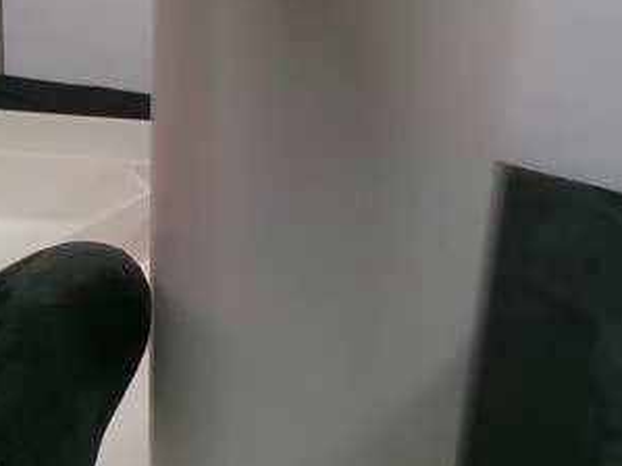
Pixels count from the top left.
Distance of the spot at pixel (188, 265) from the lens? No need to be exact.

Around 4 inches

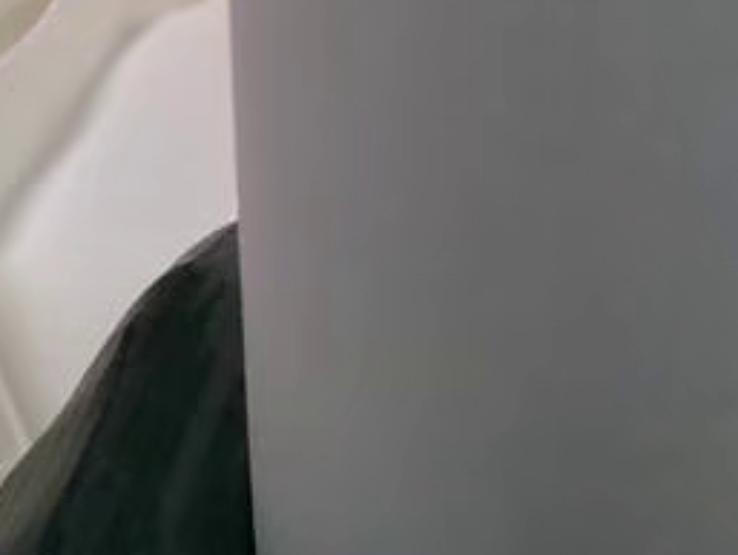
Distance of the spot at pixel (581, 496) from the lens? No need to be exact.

Around 2 inches

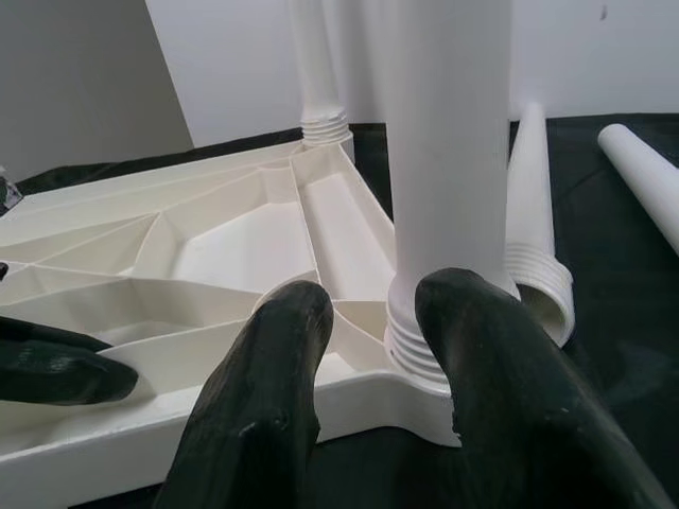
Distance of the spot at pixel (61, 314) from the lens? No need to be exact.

Around 9 inches

